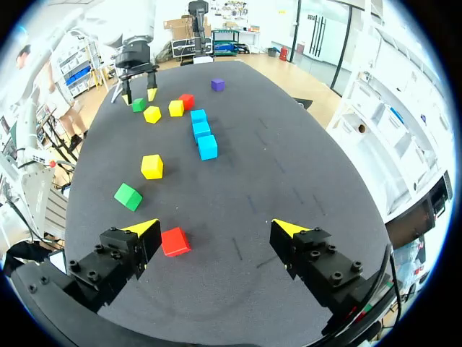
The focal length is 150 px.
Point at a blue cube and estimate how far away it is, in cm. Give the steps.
Position in the image: (207, 142)
Edges: (205, 136), (210, 158)
Size in pixels = sqrt((210 - 205)**2 + (158 - 136)**2) = 23 px
Actual size ~ 4.1 cm
Depth = focal length * actual size / size in pixels = 150 * 4.1 / 23 = 26.7 cm
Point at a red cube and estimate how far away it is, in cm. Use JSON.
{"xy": [175, 245], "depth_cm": 16.4}
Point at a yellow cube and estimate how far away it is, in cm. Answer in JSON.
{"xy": [151, 164], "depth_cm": 23.3}
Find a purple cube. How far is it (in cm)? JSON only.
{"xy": [217, 83], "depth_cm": 41.1}
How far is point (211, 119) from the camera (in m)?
0.346
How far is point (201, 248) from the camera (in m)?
0.189
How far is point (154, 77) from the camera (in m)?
0.333
